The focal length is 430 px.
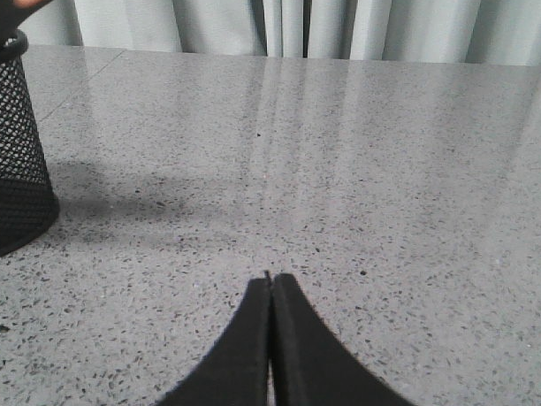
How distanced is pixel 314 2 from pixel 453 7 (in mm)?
179

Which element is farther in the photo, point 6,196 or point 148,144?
point 148,144

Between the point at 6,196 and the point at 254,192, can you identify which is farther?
the point at 254,192

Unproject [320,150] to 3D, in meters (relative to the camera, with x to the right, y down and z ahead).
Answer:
(0.039, -0.041, 0.337)

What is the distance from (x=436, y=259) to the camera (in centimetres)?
23.1

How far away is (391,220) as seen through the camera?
259 mm

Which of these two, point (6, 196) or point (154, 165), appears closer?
point (6, 196)

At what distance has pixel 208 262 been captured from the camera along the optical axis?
222 mm

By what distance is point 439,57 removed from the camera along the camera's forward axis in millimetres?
594

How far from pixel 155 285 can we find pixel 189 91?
0.927 feet

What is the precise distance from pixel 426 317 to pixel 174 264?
12.2 cm

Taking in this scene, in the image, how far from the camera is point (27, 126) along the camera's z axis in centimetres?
21.7

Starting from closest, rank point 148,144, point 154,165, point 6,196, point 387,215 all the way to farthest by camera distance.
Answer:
point 6,196 < point 387,215 < point 154,165 < point 148,144

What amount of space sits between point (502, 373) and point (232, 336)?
0.139 m

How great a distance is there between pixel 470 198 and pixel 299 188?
112 mm

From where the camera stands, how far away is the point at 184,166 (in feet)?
1.005

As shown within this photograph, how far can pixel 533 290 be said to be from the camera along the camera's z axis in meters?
0.214

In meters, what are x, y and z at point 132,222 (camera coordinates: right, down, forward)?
(-0.079, 0.011, 0.248)

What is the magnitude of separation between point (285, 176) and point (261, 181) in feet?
0.062

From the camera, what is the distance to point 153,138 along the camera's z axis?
344mm

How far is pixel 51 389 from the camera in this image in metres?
0.161

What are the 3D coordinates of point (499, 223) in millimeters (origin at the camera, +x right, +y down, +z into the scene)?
(137, 12, 260)

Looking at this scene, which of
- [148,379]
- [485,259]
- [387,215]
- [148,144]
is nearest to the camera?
[148,379]
